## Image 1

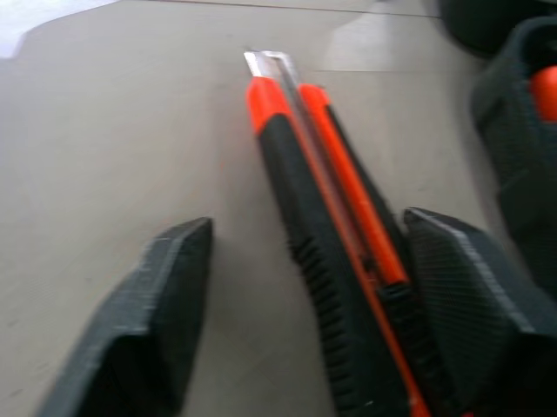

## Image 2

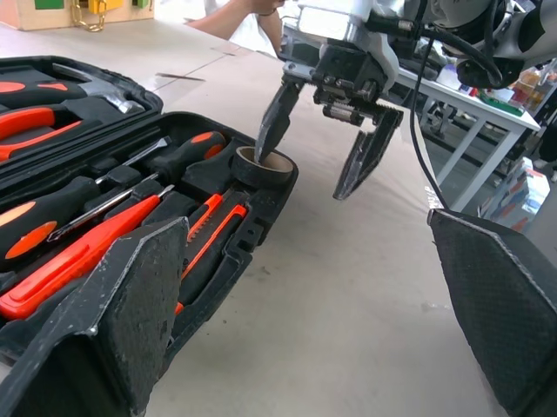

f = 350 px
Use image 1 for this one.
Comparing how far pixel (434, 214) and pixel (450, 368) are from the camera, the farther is pixel (434, 214).
